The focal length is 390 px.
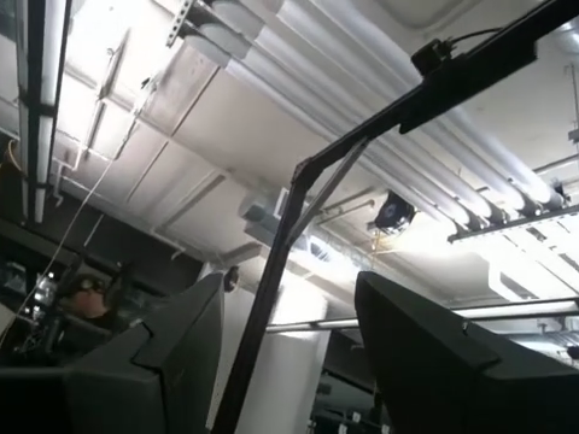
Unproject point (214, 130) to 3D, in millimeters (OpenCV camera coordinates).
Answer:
(-504, -571, 2566)

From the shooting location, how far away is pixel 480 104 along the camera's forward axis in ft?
5.986

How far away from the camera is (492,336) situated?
0.231 ft

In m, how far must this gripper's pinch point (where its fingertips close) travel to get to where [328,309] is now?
3.710

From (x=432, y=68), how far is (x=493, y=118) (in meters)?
1.426

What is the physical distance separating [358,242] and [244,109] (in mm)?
1447

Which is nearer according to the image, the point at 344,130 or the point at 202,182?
the point at 344,130

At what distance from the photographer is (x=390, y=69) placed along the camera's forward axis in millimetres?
1446

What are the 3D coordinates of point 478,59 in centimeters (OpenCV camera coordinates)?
(27.5, -23.1, 59.3)

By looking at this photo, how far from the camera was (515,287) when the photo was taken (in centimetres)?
259.6

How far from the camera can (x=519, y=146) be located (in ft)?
6.404

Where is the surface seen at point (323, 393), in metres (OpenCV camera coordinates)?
(0.363, 1.907, 4.223)

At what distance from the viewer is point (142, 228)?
4115 mm

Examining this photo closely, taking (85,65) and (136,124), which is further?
(136,124)

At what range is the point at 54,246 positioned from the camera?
375.8cm

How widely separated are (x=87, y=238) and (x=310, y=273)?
7.786 feet

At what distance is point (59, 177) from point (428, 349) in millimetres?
4399

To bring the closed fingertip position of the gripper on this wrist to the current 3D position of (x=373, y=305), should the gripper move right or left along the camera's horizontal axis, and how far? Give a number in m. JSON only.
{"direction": "right", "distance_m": 0.018}

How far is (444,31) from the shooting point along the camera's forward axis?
5.189 ft

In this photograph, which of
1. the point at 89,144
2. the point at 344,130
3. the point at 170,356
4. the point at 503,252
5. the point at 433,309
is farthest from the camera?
the point at 89,144

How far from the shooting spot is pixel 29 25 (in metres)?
1.444

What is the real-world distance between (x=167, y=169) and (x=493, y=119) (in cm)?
230.0

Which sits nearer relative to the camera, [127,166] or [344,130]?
[344,130]

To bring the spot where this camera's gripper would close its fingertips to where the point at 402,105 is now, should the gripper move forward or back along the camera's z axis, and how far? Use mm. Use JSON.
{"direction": "forward", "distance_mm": 584}

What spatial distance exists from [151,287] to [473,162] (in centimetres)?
335.6

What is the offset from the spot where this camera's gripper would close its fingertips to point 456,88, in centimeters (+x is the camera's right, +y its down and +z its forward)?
(26.3, -22.5, 53.3)

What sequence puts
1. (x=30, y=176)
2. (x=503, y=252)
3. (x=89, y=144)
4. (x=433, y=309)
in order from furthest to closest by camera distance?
(x=89, y=144), (x=30, y=176), (x=503, y=252), (x=433, y=309)
